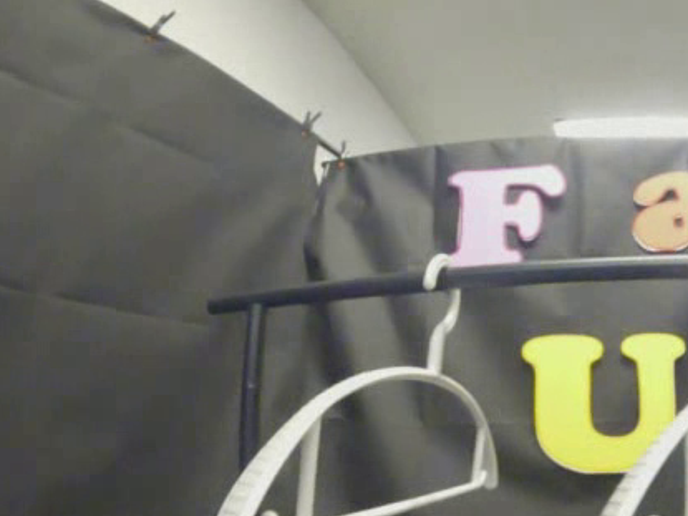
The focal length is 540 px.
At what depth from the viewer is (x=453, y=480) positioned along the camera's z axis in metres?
0.917

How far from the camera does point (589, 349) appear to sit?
0.942m

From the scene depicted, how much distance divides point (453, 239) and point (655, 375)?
1.902 feet

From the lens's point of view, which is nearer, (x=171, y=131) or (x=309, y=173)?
(x=171, y=131)

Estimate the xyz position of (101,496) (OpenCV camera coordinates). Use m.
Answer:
(-0.436, 0.405, 0.748)

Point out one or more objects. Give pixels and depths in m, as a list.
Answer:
- black rail [687,269]: 0.305 m

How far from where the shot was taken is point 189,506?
865 millimetres

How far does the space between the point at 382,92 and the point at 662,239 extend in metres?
2.204

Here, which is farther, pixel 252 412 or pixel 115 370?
pixel 115 370

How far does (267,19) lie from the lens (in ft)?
6.338

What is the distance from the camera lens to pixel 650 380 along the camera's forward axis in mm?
855

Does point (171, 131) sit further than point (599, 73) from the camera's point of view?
No

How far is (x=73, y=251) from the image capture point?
0.873 m

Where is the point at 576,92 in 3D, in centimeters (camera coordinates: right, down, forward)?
(115.0, -108.7, 257.1)

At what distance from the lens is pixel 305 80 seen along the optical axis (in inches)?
82.53

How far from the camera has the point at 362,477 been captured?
1.015 m

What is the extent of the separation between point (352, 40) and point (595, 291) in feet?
6.917

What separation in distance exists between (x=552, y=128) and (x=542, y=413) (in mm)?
2485
